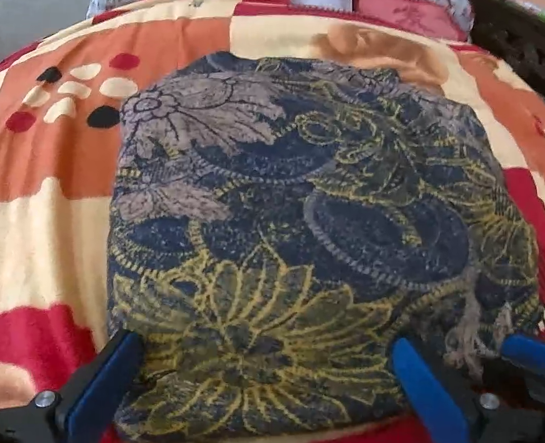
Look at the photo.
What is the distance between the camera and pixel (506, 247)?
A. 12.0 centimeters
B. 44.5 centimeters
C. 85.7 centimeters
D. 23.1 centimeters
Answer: A.
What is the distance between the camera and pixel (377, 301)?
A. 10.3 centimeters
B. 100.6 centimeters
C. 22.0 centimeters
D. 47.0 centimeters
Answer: A.
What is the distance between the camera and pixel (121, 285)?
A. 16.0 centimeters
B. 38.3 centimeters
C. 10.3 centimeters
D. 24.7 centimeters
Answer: C.
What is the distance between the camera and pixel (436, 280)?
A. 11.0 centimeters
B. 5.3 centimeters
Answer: A.
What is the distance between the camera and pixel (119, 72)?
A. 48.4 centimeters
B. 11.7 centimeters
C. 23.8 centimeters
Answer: C.
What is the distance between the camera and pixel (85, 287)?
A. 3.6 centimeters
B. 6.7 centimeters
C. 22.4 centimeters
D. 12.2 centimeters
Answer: D.
